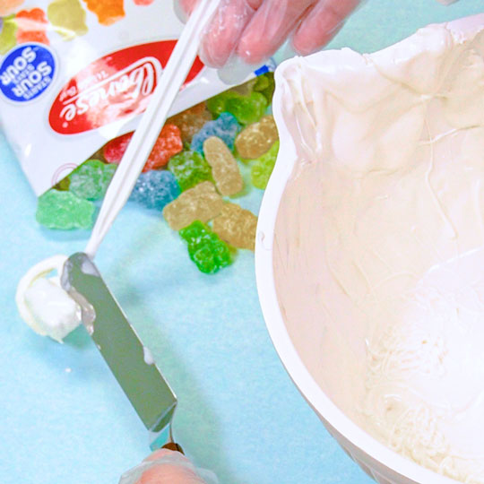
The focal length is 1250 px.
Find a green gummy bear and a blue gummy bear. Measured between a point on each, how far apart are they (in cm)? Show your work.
Green gummy bear: pixel (239, 106), depth ≈ 55.0 cm
Blue gummy bear: pixel (155, 189), depth ≈ 52.8 cm
Offset in the image plane ≈ 5.2 cm
Depth offset = 55.0 − 52.8 = 2.2 cm
Total distance = √(offset in the image plane² + depth offset²) = √(5.2² + 2.2²) = 5.6 cm
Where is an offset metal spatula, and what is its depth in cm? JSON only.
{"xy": [120, 348], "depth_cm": 47.4}
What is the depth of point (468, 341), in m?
0.439
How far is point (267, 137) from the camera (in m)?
0.541
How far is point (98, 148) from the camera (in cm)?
53.6
